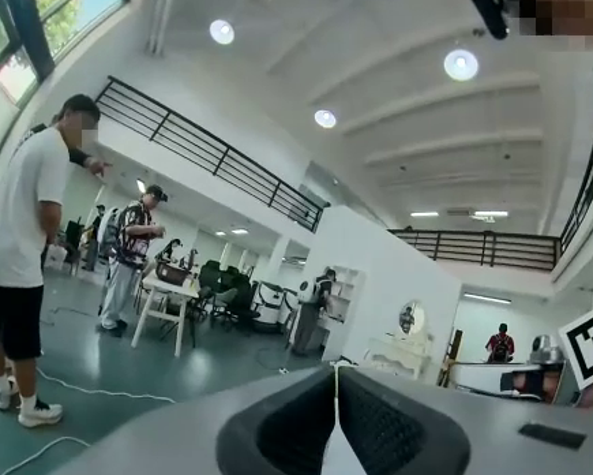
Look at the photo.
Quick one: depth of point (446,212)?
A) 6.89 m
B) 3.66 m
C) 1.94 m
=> A
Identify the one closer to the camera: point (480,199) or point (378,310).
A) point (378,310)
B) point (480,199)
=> A
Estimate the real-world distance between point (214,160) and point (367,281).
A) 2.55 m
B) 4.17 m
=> B
